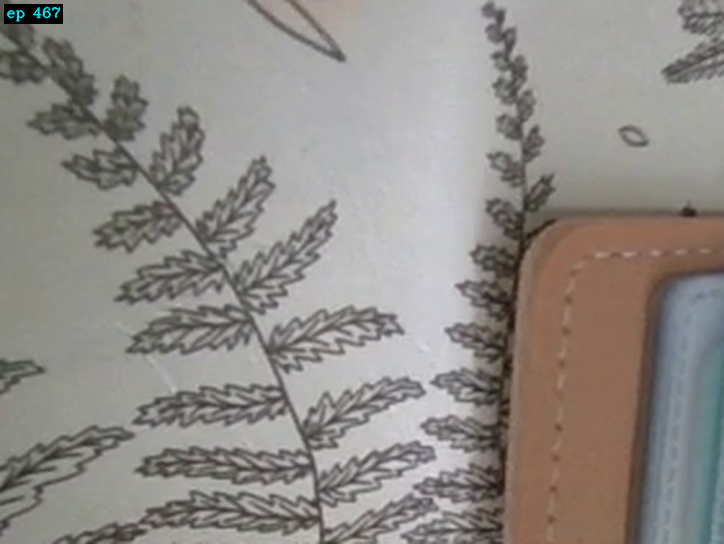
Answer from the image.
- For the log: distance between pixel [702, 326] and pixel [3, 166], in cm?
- About 6.1 centimeters
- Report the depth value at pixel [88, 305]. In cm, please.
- About 7.7 centimeters
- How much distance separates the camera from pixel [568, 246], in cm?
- About 8.8 centimeters
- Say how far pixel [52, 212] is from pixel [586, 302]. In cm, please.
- About 4.4 centimeters
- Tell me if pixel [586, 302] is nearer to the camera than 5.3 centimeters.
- Nope
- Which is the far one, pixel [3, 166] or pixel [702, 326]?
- Pixel [702, 326]
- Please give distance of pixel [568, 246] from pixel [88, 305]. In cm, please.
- About 3.9 centimeters
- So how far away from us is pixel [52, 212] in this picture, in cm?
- About 7.5 centimeters
